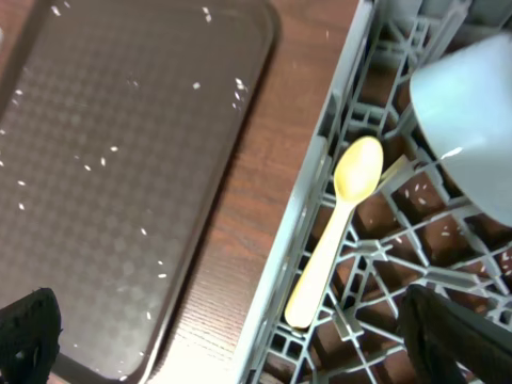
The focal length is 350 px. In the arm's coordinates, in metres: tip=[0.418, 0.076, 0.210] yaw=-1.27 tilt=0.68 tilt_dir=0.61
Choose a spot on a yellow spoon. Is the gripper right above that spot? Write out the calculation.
Yellow spoon: at (360, 164)
Where the gripper would land: (271, 290)
Error right in the image ≈ 0.064 m
Error up in the image ≈ 0.090 m
Image right, in the arm's axes = (cos(yaw), sin(yaw)) = (cos(-1.27), sin(-1.27)) = (0.296, -0.955)
Image up, in the arm's axes = (-sin(yaw), cos(yaw)) = (0.955, 0.296)
Move = error right × image right + error up × image up = 0.064 × (0.296, -0.955) + 0.090 × (0.955, 0.296) = (0.105, -0.034) m
Target = tip + move = (0.418, 0.076) + (0.105, -0.034) = (0.523, 0.042) m
Length of the move = √(0.105² + (-0.034)²) = 0.110 m
Lined up (within 0.02 m)? 0.110 ≥ 0.02, so no
